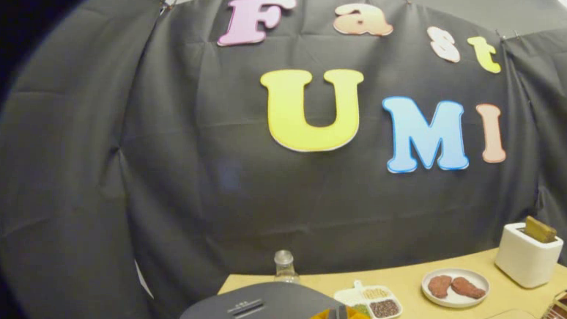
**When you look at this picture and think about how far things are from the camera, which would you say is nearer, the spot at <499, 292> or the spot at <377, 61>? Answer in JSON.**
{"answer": "spot at <499, 292>"}

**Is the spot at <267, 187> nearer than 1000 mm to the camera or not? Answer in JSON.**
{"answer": true}

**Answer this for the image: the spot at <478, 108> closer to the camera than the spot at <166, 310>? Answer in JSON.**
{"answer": false}

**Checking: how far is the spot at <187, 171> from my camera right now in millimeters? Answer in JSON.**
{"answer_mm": 739}

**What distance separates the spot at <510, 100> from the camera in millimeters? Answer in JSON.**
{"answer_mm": 751}

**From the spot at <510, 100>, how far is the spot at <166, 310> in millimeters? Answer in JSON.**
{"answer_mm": 1933}

